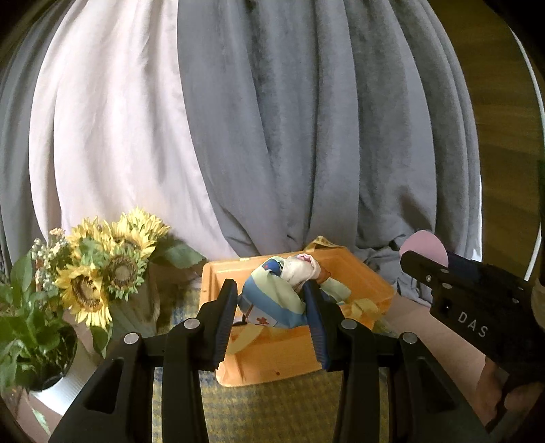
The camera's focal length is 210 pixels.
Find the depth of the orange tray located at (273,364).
About 275mm.

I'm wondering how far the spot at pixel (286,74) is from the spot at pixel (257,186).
About 226mm.

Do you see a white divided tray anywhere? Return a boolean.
False

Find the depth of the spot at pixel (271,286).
About 116mm.

